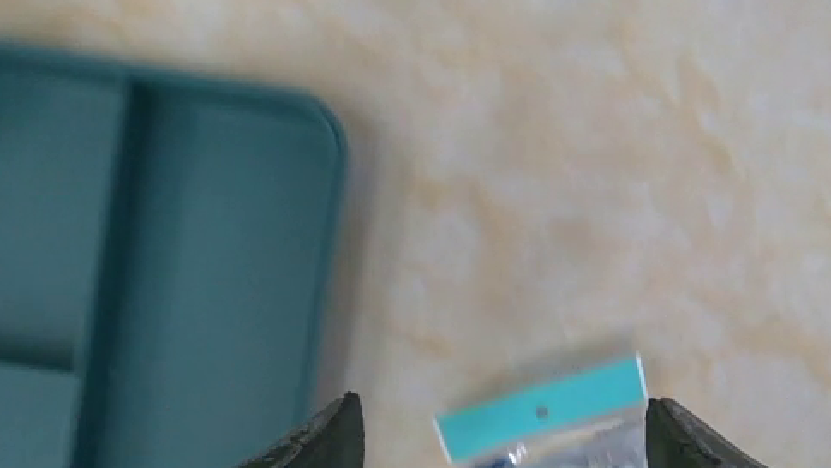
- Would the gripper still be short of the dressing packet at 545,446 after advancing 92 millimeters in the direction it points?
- no
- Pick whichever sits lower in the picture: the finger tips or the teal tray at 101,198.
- the finger tips
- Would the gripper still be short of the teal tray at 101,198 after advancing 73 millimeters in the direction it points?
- yes
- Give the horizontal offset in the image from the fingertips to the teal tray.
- 151 millimeters to the left
